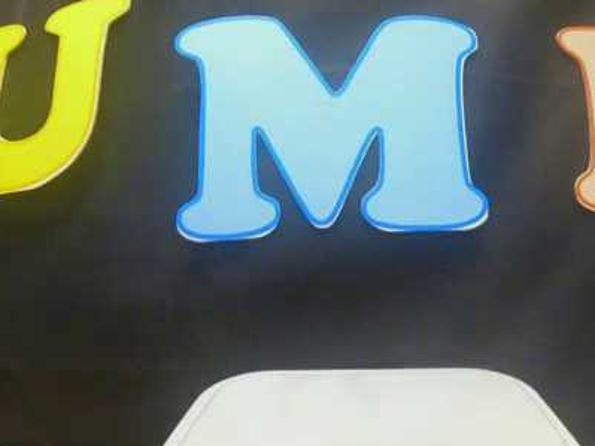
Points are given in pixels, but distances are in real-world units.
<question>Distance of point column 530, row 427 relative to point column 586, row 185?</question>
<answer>I'd say 42.2 cm.</answer>
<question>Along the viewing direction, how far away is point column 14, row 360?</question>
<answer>That's 55.3 cm.</answer>
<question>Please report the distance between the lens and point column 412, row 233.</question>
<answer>Point column 412, row 233 sits about 51.1 cm away.</answer>
